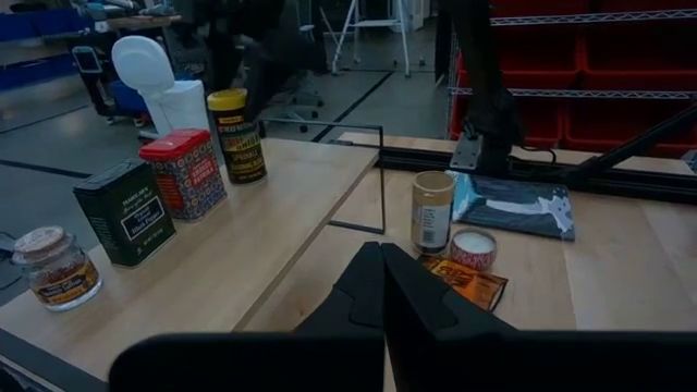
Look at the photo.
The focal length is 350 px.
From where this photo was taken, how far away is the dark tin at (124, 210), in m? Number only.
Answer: 0.297
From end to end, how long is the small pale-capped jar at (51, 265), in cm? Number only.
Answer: 6.6
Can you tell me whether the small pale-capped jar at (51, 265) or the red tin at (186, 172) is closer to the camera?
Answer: small pale-capped jar
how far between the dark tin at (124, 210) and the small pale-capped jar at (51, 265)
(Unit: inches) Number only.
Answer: 2.5
